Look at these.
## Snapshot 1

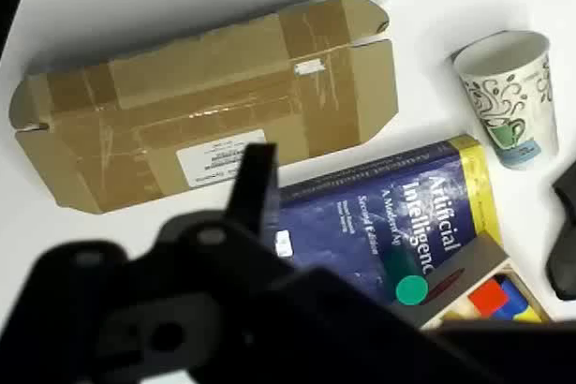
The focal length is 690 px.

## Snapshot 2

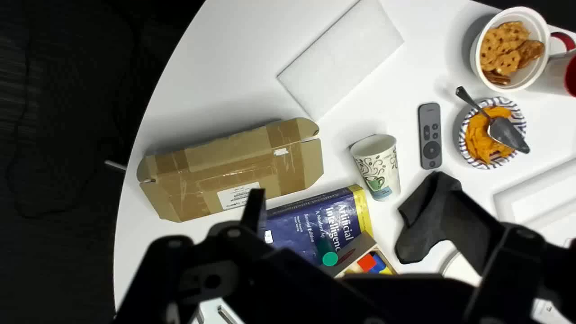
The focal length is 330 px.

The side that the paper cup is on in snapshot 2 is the right.
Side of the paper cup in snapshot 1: right.
